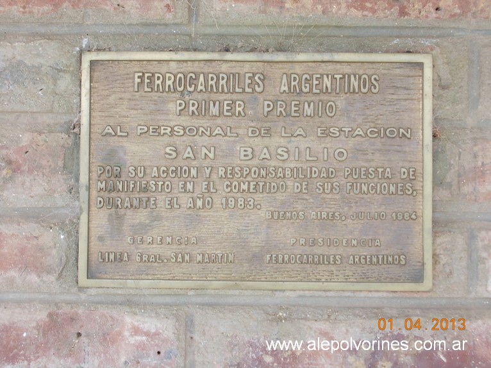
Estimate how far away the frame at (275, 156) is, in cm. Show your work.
Edge pixels: (80, 171), (432, 171)
Real size ≈ 30.2 cm
Size in pixels = 432 - 80 = 352 px
Focal length ≈ 1010 px
Depth = focal length × real size / size in pixels = 1010 × 30.2 / 352 = 86.7 cm
